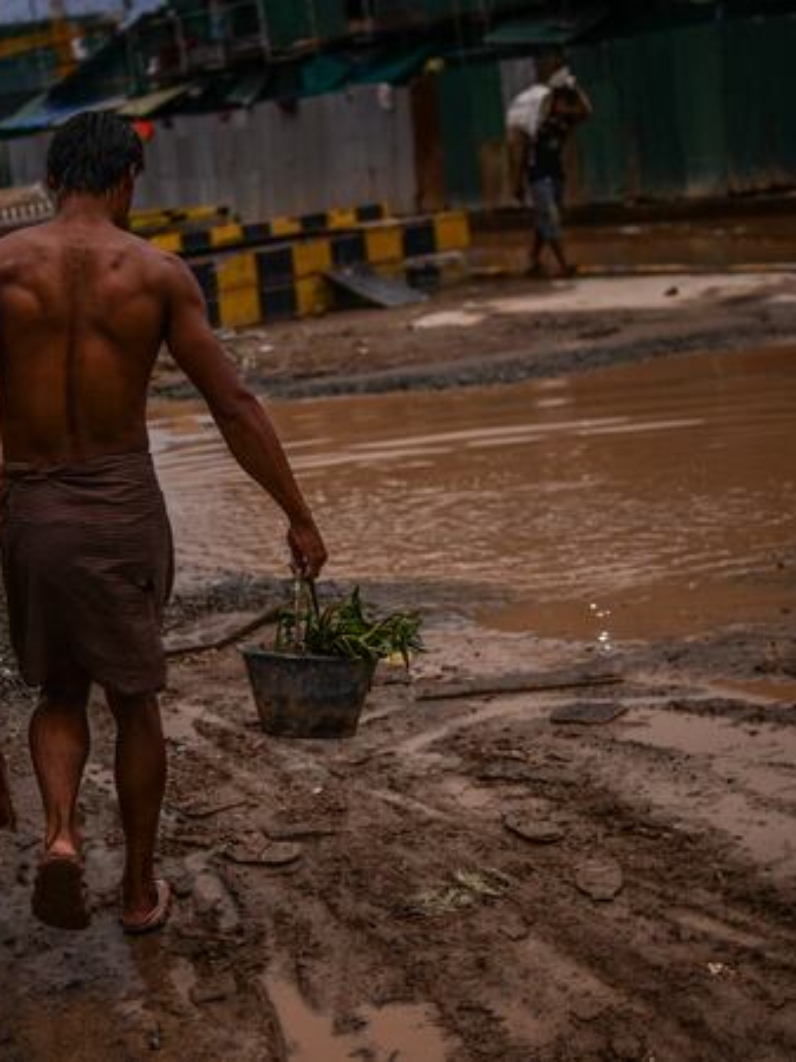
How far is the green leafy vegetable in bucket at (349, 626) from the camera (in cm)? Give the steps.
Edges: (278, 616), (421, 631)
Real size: about 37.4 cm
Size in the image = sqrt((421 - 278)^2 + (631 - 616)^2) = 144 px
Focal length: about 1710 px
Depth = focal length * real size / size in the image = 1710 * 37.4 / 144 = 444.1 cm
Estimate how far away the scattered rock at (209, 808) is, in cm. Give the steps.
Edges: (178, 811), (248, 802)
Real size: about 19.1 cm
Size in the image = sqrt((248 - 178)^2 + (811 - 802)^2) = 71 px
Depth = focal length * real size / size in the image = 1710 * 19.1 / 71 = 460.0 cm
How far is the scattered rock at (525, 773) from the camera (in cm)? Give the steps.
Edges: (474, 773), (573, 779)
Real size: about 27.0 cm
Size in the image = sqrt((573 - 474)^2 + (779 - 773)^2) = 99 px
Depth = focal length * real size / size in the image = 1710 * 27.0 / 99 = 466.4 cm
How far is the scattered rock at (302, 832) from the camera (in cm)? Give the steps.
Edges: (266, 833), (338, 830)
Real size: about 18.8 cm
Size in the image = sqrt((338 - 266)^2 + (833 - 830)^2) = 72 px
Depth = focal length * real size / size in the image = 1710 * 18.8 / 72 = 446.5 cm
